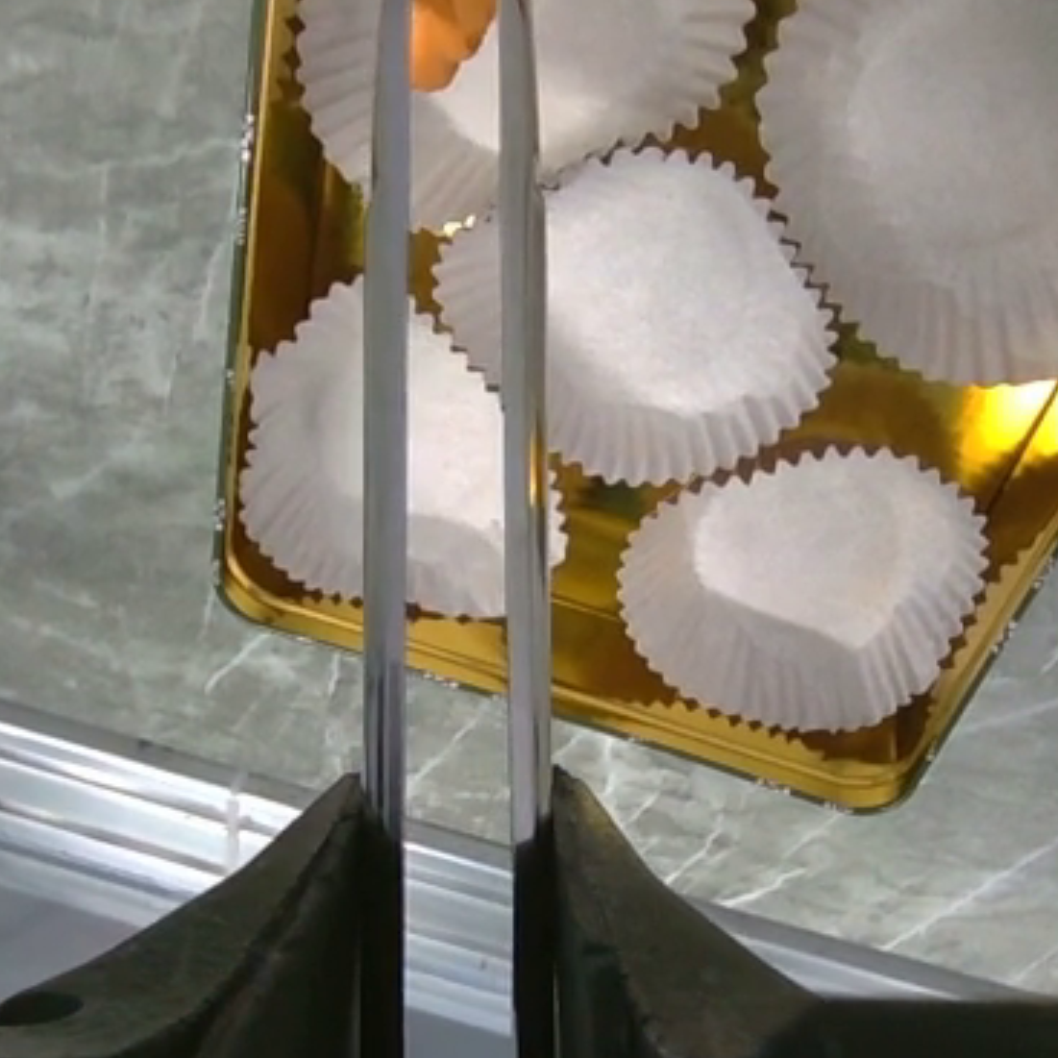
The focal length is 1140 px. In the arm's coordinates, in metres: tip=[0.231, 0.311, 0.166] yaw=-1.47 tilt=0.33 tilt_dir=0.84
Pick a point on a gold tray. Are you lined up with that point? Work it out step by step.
Gold tray: at (1033, 451)
Spot straight below the gripper: (623, 388)
Gap right in the image ≈ 0.091 m
Gap up in the image ≈ -0.005 m
Image right, in the arm's axes = (cos(yaw), sin(yaw)) = (cos(-1.47), sin(-1.47)) = (0.101, -0.995)
Image up, in the arm's axes = (-sin(yaw), cos(yaw)) = (0.995, 0.101)
Move = gap right × image right + gap up × image up = 0.091 × (0.101, -0.995) + (-0.005) × (0.995, 0.101) = (0.004, -0.091) m
Goal = tip + move = (0.231, 0.311) + (0.004, -0.091) = (0.235, 0.220) m
Distance to move = √(0.004² + (-0.091)²) = 0.091 m
Lined up (within 0.02 m)? 0.091 ≥ 0.02, so no
